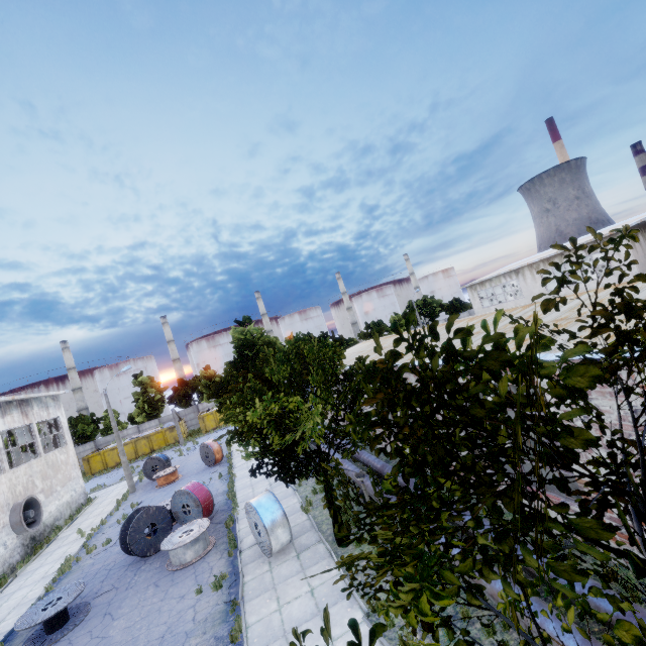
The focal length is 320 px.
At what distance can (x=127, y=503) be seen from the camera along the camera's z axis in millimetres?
24516

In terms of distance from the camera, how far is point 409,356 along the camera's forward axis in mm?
14695

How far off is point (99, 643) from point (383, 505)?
47.5 feet

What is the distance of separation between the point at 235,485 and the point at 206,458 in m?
7.57

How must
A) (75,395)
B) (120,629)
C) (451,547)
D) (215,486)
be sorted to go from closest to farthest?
(451,547) → (120,629) → (215,486) → (75,395)

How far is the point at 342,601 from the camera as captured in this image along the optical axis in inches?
354

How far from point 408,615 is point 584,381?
1.93 metres

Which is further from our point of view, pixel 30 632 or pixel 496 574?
pixel 30 632

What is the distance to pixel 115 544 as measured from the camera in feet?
58.1

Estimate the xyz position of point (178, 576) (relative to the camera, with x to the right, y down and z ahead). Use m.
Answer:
(-5.71, 10.00, 12.73)

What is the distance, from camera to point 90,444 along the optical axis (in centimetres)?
4656

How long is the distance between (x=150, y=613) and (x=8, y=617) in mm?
8464

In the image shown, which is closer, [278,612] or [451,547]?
[451,547]

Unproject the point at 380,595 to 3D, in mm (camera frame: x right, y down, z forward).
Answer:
(1550, 7395, 8781)

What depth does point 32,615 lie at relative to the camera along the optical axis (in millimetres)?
11703

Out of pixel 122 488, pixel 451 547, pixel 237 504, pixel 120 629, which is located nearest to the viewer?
pixel 451 547

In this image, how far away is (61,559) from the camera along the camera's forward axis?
18062 millimetres

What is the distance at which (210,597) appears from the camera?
10930 millimetres

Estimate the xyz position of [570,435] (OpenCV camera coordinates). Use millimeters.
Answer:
(1795, 815, 2340)

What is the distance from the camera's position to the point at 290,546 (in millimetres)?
12305

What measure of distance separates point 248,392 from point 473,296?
3514 cm

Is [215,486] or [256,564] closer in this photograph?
[256,564]

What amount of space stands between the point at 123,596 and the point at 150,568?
140 cm
